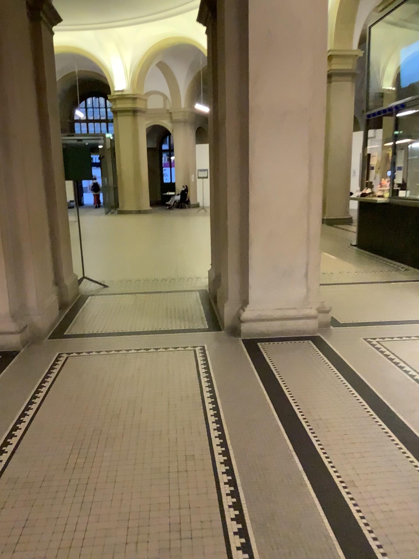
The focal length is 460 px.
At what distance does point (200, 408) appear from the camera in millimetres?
2889

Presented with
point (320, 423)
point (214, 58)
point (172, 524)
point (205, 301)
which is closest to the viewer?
point (172, 524)

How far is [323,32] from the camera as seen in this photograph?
388 cm

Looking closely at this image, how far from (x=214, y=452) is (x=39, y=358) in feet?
6.48

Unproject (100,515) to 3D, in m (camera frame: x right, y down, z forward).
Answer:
(-0.46, 1.03, 1.98)

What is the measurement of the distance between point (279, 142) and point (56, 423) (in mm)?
2769

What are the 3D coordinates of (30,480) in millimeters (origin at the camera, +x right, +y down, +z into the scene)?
(-849, 987, 2215)

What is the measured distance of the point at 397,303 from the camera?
4.95 m

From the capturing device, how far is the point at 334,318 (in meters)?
4.51

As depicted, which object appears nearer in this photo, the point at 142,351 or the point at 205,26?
the point at 142,351

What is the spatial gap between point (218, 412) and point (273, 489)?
2.47 feet

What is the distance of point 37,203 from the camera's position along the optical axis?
439cm

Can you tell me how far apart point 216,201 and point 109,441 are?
283 centimetres

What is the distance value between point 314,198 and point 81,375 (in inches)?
98.8

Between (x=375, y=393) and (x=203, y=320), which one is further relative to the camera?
(x=203, y=320)

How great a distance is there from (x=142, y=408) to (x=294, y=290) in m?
1.93

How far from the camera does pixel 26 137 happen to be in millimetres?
4066

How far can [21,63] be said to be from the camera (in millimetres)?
4035

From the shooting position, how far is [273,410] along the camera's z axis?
284 cm

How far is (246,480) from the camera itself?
2.19m

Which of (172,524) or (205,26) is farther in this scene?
(205,26)

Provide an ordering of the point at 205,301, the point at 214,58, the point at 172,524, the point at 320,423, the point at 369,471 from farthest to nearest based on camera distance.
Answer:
1. the point at 205,301
2. the point at 214,58
3. the point at 320,423
4. the point at 369,471
5. the point at 172,524

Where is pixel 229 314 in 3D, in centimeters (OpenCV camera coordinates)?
(19, 38, 433)
